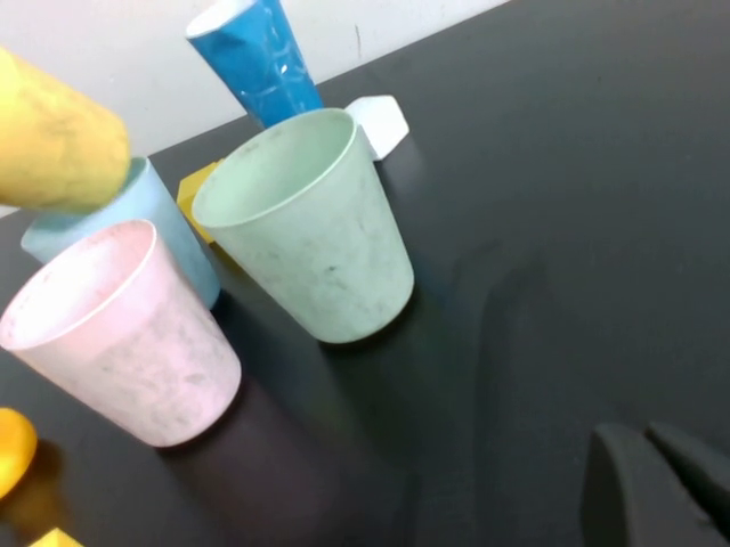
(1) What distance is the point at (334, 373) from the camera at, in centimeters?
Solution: 29.6 cm, roughly.
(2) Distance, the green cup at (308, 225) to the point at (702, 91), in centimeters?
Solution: About 20.2 cm apart.
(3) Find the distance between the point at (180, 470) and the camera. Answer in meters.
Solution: The depth is 0.296 m.
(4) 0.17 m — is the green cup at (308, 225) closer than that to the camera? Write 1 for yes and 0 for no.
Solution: 0
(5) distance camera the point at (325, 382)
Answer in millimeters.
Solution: Somewhere near 294 mm.
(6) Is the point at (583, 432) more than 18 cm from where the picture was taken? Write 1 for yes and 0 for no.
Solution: 1
